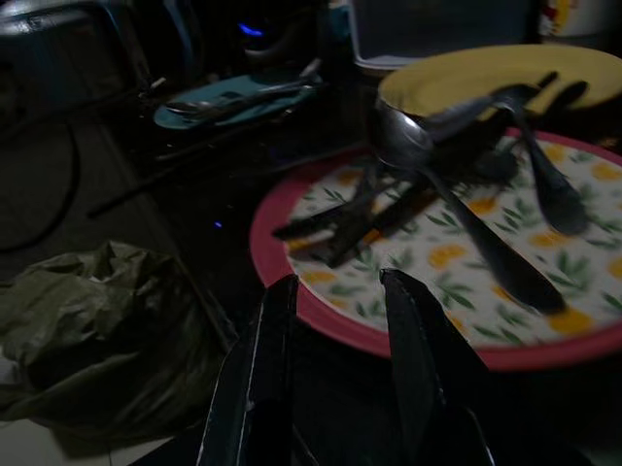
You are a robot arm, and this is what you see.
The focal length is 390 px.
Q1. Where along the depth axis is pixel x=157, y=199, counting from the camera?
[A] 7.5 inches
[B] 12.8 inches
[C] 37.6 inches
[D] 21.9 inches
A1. [B] 12.8 inches

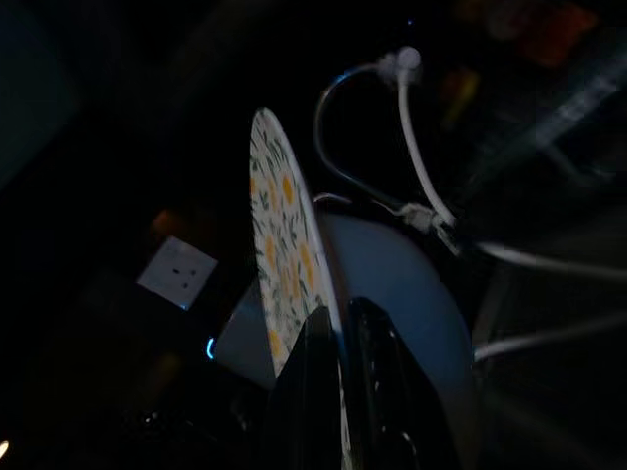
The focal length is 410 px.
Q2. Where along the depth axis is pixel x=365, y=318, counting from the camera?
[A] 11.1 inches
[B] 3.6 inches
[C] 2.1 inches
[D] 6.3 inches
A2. [B] 3.6 inches

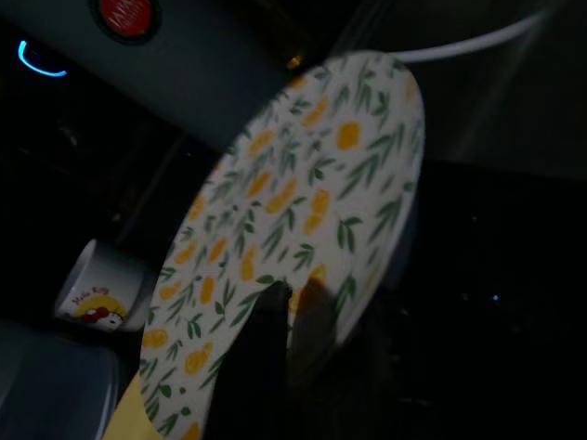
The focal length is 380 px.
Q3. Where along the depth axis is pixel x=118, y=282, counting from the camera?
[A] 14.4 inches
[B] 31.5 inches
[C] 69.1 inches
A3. [A] 14.4 inches

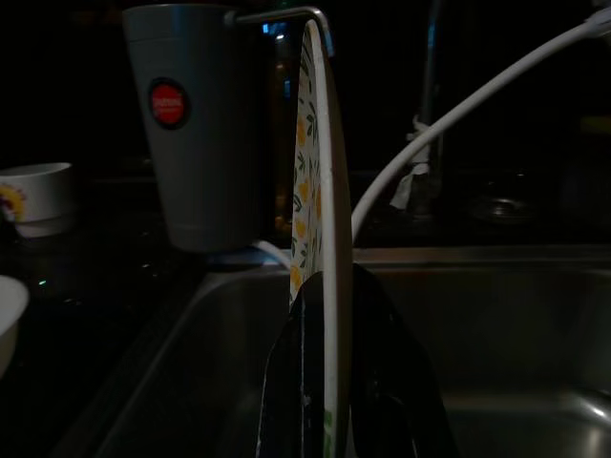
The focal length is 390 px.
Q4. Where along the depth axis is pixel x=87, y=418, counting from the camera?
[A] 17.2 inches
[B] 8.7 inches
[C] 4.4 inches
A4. [B] 8.7 inches

